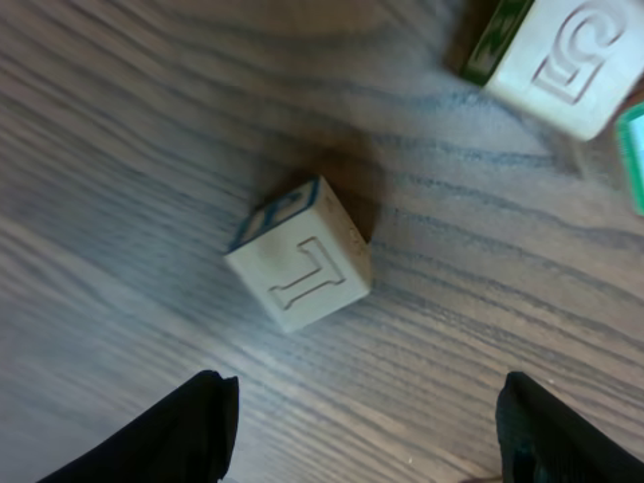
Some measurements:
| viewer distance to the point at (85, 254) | 6.2 in |
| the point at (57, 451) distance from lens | 7.9 in |
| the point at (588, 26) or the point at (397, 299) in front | the point at (588, 26) |
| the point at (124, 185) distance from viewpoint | 5.7 in |
